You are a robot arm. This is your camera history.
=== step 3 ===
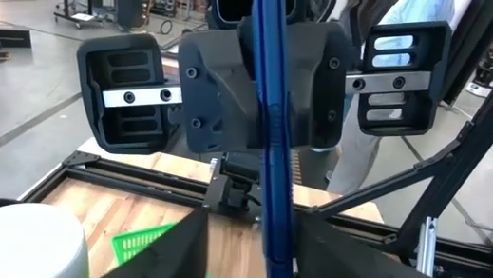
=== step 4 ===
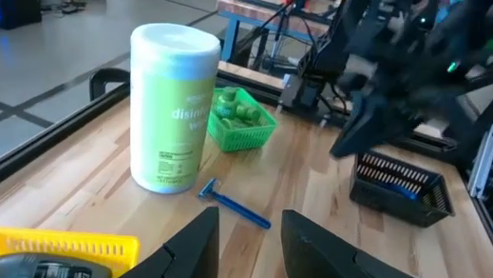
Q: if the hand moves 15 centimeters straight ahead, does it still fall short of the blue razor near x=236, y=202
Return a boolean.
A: True
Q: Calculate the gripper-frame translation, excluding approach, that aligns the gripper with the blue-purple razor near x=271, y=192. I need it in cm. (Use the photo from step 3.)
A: right: 0.6; up: 1.5
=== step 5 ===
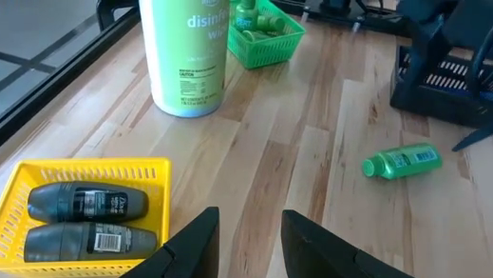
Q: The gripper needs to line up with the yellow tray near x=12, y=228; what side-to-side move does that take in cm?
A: left: 20.3
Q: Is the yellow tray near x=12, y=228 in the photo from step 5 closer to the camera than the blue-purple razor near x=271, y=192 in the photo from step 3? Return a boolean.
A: False
